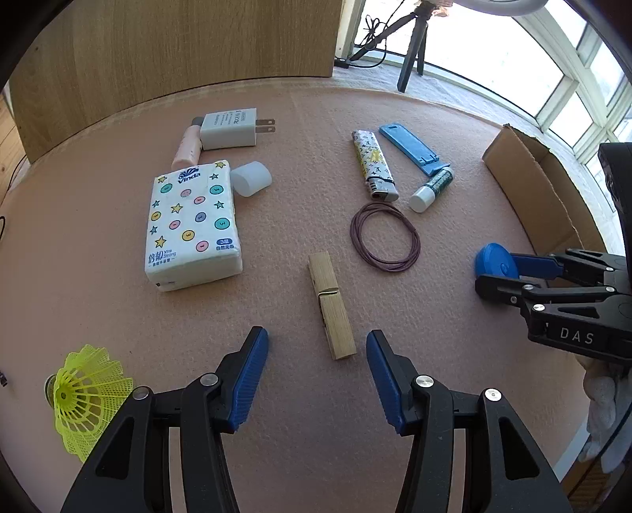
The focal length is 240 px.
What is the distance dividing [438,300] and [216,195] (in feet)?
0.500

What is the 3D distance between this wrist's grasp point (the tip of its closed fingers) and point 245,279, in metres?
0.051

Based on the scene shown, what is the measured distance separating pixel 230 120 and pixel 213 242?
0.122 meters

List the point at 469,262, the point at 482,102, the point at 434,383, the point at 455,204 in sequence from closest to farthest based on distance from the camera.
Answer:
the point at 434,383
the point at 469,262
the point at 455,204
the point at 482,102

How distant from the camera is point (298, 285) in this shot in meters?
0.139

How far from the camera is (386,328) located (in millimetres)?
135

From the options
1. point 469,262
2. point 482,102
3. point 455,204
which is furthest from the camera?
point 482,102

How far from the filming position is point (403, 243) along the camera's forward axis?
0.531 ft

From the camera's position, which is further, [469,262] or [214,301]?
[469,262]

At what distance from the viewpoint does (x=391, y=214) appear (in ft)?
0.561

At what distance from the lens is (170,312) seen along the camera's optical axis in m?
0.121

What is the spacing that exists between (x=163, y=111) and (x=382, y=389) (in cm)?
33.7

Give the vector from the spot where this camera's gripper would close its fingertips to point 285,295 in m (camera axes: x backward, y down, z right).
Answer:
(-0.005, -0.020, -0.018)

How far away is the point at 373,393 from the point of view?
0.390ft

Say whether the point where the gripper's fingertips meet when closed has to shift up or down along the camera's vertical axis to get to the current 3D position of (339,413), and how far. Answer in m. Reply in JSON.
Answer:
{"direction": "down", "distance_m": 0.042}

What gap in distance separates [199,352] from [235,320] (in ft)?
0.092

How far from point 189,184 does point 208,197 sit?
0.019 metres

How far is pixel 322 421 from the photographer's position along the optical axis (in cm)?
11.0

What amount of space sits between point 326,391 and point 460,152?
29.2 centimetres

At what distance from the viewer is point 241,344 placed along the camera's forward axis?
121 mm

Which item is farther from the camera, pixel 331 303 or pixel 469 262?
pixel 469 262

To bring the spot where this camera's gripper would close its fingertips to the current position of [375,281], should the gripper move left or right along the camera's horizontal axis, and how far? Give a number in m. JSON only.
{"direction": "right", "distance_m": 0.035}

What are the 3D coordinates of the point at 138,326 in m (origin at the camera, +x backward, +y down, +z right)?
(-0.113, 0.034, -0.107)

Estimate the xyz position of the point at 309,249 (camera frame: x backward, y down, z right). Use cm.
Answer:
(-15.0, -1.2, -0.5)

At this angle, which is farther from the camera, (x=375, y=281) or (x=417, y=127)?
(x=417, y=127)

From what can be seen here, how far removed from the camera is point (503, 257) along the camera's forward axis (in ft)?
0.507

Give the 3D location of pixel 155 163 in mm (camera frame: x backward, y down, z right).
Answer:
(-165, -93, -143)
